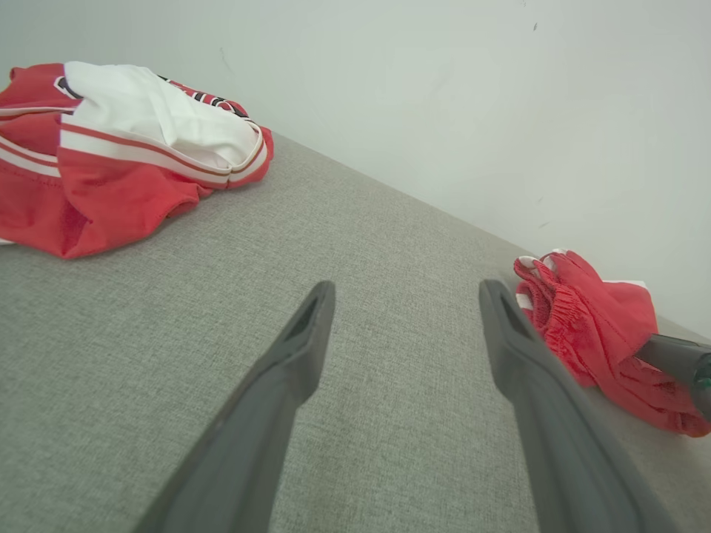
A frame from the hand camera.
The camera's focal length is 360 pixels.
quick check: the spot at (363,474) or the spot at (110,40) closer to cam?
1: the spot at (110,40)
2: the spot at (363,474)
2
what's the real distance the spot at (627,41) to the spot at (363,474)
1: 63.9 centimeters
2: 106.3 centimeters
1
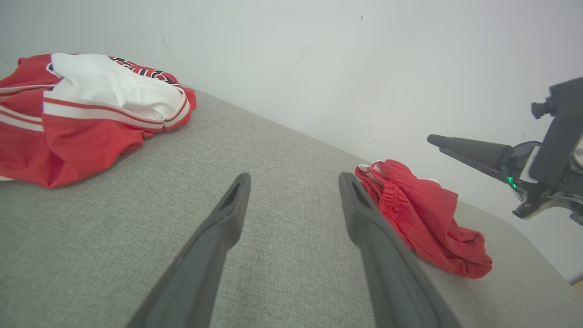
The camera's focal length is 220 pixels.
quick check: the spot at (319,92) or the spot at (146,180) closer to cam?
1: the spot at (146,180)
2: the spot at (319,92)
1
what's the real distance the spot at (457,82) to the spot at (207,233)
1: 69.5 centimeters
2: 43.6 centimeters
1
